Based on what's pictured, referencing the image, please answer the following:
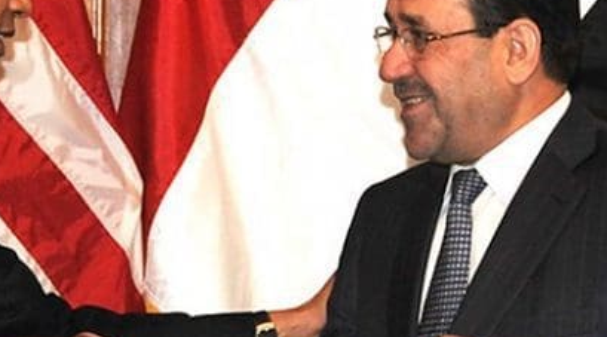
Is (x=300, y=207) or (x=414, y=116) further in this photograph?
(x=300, y=207)

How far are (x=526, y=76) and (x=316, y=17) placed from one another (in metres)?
0.96

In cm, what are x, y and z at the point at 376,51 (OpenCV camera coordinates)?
(15, -25, 382)

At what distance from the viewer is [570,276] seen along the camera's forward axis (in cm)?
268

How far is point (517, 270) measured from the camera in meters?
2.70

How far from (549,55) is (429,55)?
20 cm

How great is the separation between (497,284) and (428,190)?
374mm

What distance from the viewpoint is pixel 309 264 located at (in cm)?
382

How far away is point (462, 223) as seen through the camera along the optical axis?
2871mm

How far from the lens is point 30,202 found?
3.85 metres

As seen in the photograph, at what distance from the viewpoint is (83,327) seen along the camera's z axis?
3410 millimetres

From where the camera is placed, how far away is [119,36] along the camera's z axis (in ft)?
13.3

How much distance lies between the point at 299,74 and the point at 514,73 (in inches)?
37.8

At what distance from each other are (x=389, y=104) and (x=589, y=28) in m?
0.44

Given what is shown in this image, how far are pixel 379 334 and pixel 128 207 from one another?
1117mm

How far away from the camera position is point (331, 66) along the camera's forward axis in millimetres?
3846

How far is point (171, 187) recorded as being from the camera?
386cm

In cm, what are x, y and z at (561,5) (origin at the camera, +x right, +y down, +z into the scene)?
(42, -27, 300)

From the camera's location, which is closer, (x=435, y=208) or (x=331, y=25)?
(x=435, y=208)

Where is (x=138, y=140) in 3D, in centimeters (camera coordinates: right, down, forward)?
(-36, -6, 394)
